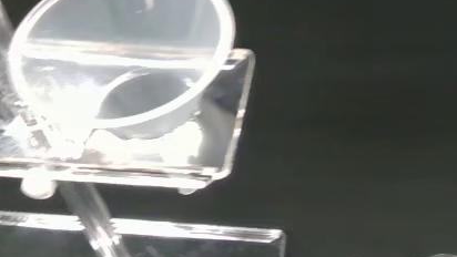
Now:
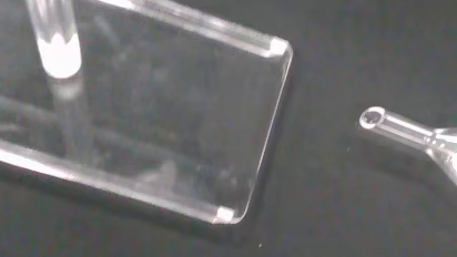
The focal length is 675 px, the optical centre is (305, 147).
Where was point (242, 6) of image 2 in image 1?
[246, 212]
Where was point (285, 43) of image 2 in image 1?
[279, 230]
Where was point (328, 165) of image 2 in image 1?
out of view
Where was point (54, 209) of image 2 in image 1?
out of view
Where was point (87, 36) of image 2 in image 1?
out of view
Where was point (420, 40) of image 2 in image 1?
[382, 204]
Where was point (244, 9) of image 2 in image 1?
[248, 214]
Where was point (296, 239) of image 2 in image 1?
out of view
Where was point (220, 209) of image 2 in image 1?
out of view
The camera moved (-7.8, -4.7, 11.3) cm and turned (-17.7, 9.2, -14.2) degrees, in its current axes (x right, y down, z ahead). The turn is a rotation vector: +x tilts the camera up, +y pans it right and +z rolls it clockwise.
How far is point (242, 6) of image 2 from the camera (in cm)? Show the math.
Same point in image 1: (246, 212)
Lens distortion: small
Without the rotation = (246, 212) rotated by (17.7, -9.2, 14.2) degrees = (144, -30)
Parallax in x = 144 - 242 = -98 px
Pixels from centre = 144 - 305 = -161 px
Depth = (focal length × move right - pixels from centre × move ahead) / parallax = (675 × (-7.8) - (-161) × 11.3) / (-98) = (-5265 - (-1819.3)) / (-98) = -3445.7 / (-98) = 35.2 cm
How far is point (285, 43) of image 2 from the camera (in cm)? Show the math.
Same point in image 1: (279, 230)
Lens distortion: small
Without the rotation = (279, 230) rotated by (17.7, -9.2, 14.2) degrees = (174, -2)
Parallax in x = 174 - 285 = -111 px
Pixels from centre = 174 - 305 = -131 px
Depth = (focal length × move right - pixels from centre × move ahead) / parallax = (675 × (-7.8) - (-131) × 11.3) / (-111) = (-5265 - (-1480.3)) / (-111) = -3784.7 / (-111) = 34.1 cm
